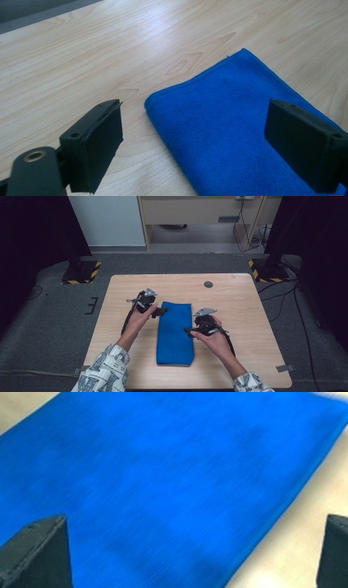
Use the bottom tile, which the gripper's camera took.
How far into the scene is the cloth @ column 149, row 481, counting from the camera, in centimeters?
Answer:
It's 18.2cm away.
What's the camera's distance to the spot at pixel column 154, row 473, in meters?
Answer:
Close to 0.185m.
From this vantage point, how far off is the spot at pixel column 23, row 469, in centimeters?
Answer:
18.8cm from the camera.
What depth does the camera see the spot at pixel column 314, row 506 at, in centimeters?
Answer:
Around 17.4cm.
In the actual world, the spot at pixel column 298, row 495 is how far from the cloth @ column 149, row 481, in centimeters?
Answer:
Somewhere around 8.0cm.
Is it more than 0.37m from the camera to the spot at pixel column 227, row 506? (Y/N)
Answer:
N
